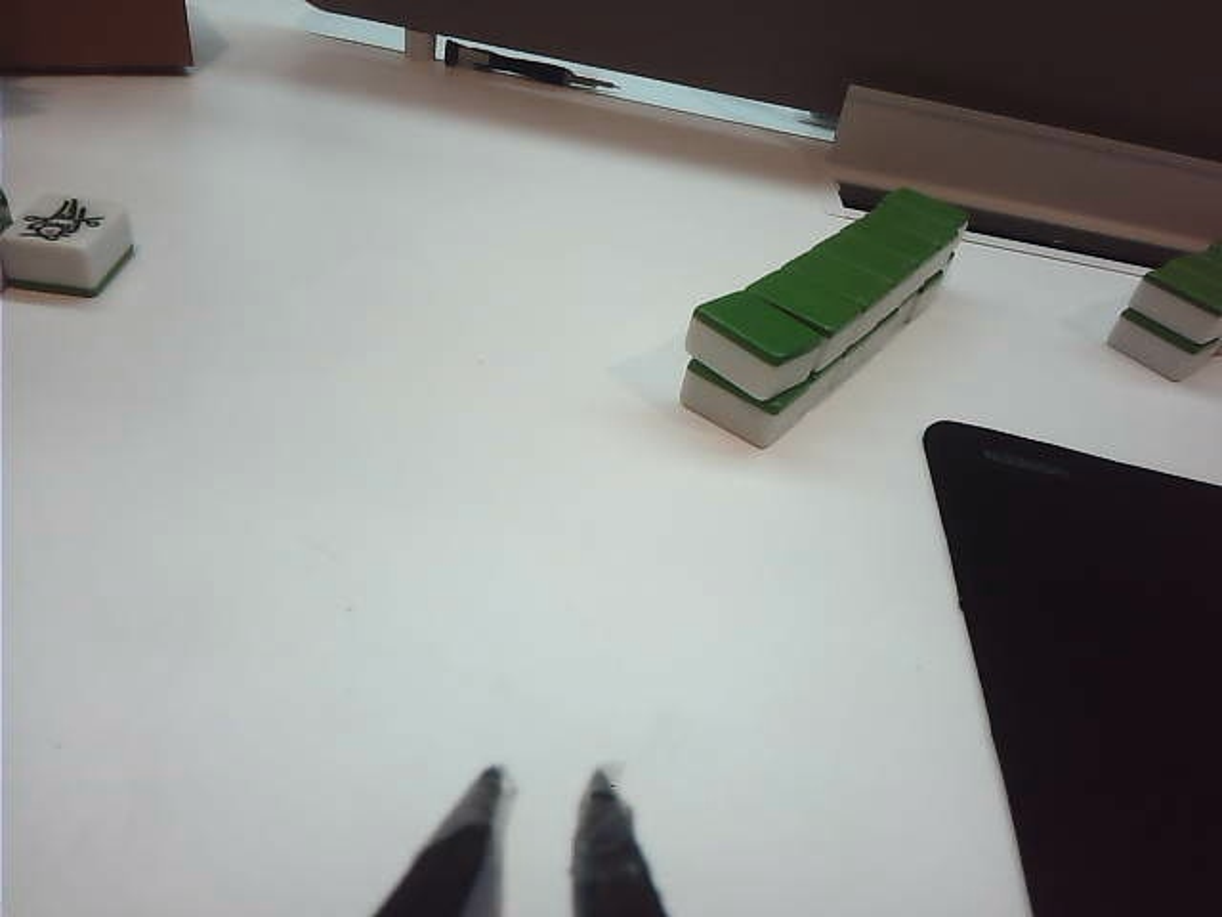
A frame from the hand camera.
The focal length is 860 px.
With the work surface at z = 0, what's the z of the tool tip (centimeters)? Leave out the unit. 11.6
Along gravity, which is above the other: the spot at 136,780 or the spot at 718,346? spot at 718,346
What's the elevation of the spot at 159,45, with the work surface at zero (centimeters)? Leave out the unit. 1.8
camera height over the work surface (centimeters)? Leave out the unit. 20.5
